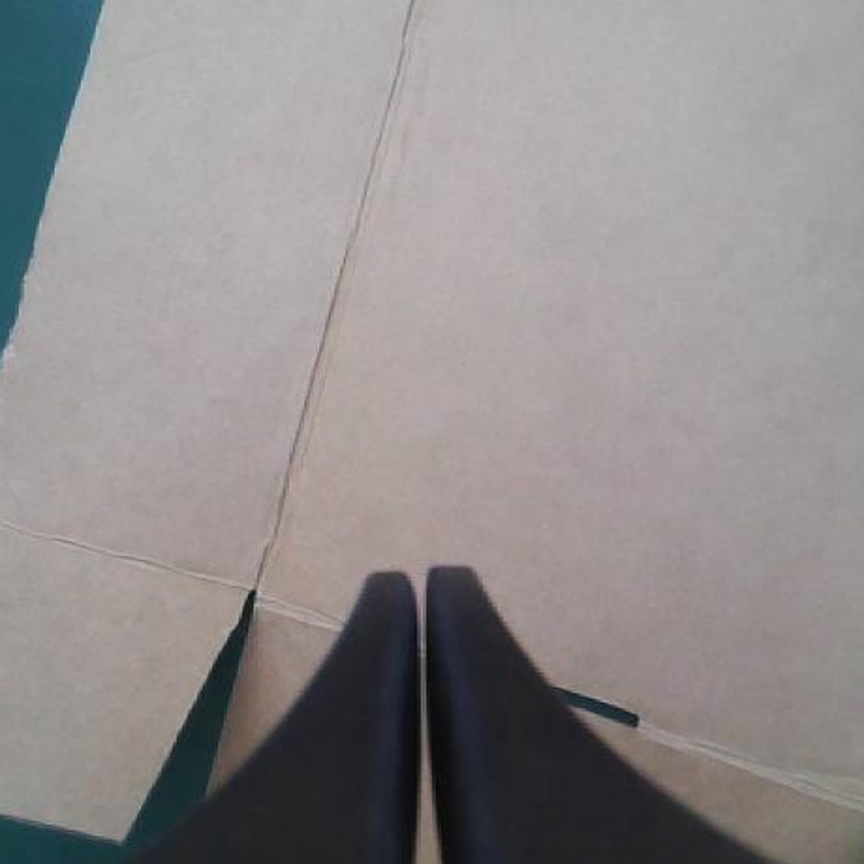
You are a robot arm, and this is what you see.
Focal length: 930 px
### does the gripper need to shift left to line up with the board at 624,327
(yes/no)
no

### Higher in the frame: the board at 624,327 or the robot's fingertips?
In the frame, the board at 624,327 appears higher than the robot's fingertips.

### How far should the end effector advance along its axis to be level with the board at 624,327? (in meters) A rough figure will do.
The board at 624,327 is 0.16 meters ahead.

